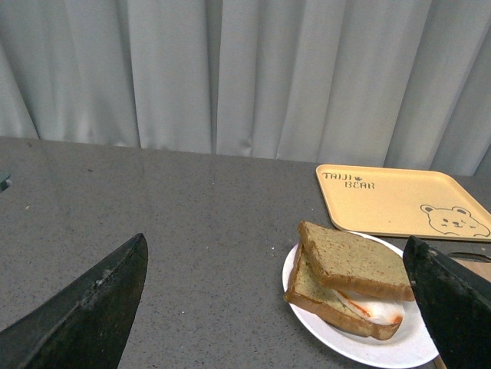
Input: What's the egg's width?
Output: 2.5 cm
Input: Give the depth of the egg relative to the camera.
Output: 35.0 cm
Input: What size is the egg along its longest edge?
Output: 7.1 cm
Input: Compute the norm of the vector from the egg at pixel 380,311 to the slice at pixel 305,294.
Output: 8.9 cm
